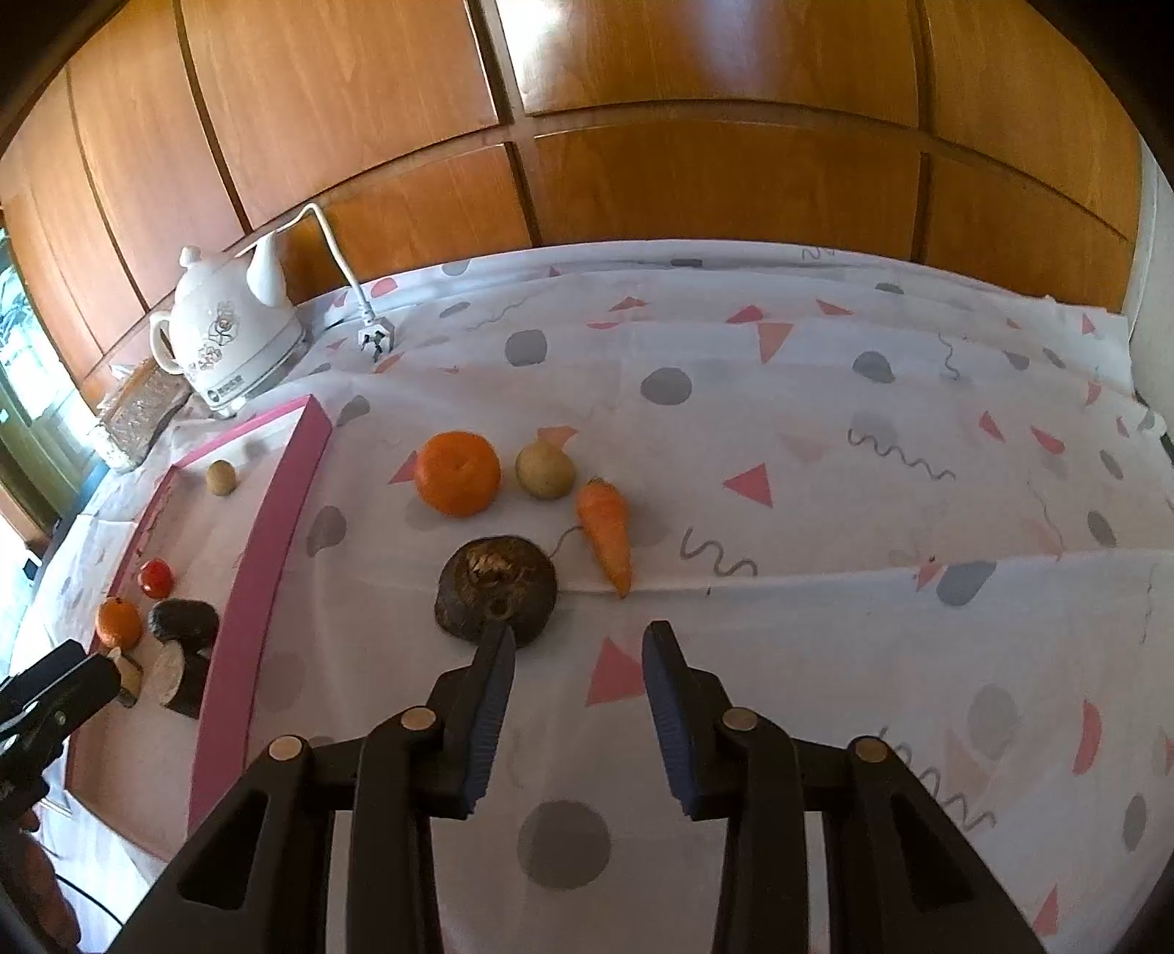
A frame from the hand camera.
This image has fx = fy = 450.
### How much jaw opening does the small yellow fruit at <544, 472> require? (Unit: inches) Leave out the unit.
1

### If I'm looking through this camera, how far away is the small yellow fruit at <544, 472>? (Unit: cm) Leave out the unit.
20

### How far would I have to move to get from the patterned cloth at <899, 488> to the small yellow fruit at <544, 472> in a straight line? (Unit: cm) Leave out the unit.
18

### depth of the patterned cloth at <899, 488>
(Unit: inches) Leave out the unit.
7

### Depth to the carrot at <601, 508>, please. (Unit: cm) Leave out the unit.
19

